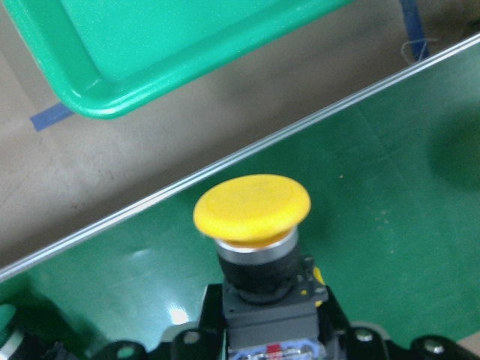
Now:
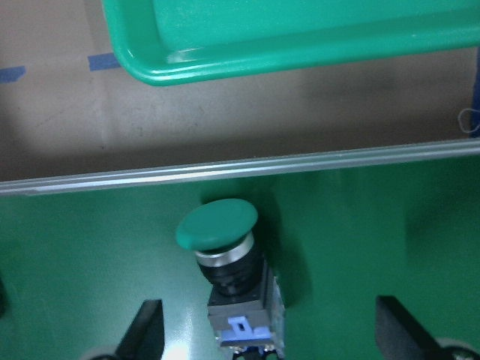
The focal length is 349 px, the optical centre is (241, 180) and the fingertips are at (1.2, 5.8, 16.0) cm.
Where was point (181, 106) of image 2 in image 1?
[144, 134]
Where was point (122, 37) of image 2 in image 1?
[63, 80]
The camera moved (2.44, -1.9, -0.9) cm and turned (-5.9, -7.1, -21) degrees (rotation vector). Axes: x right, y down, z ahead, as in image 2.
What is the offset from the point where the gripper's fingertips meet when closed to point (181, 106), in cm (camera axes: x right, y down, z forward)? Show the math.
Same point in image 1: (144, 134)
Lens distortion: small
With the camera's turn undone = (144, 134) rotated by (5.9, 7.1, 21) degrees = (216, 75)
Disparity in x = 216 - 181 = 35 px
Pixels from centre = 216 - 241 = -25 px
Depth = (focal length × move right - pixels from centre × move ahead) / disparity = (349 × 2.44 - (-25) × (-0.9)) / 35 = (851.56 - 22.5) / 35 = 829.06 / 35 = 23.7 cm
Right of the camera = (x - centre x) × depth / focal length = (181 - 241) × 23.7 / 349 = -4.1 cm
Down from the camera = (y - centre y) × depth / focal length = (106 - 180) × 23.7 / 349 = -5.0 cm
Offset = (right, down, depth) - fingertips = (-4.1, -5.0, 23.7) - (1.2, 5.8, 16.0) = (-5.3, -10.8, 7.7) cm
Would closing now pinch that exact spot? no
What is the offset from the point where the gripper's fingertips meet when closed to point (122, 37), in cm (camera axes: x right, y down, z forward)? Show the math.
Same point in image 1: (63, 80)
Lens distortion: small
With the camera's turn undone = (63, 80) rotated by (5.9, 7.1, 21) degrees = (160, -4)
Disparity in y = -4 - 37 = -41 px
Pixels from centre = -4 - 180 = -184 px
Depth = (focal length × move down - pixels from centre × move ahead) / disparity = (349 × (-1.9) - (-184) × (-0.9)) / (-41) = (-663.1 - 165.6) / (-41) = -828.7 / (-41) = 20.2 cm
Right of the camera = (x - centre x) × depth / focal length = (122 - 241) × 20.2 / 349 = -6.9 cm
Down from the camera = (y - centre y) × depth / focal length = (37 - 180) × 20.2 / 349 = -8.3 cm
Offset = (right, down, depth) - fingertips = (-6.9, -8.3, 20.2) - (1.2, 5.8, 16.0) = (-8.1, -14.1, 4.2) cm
Would closing now pinch that exact spot? no
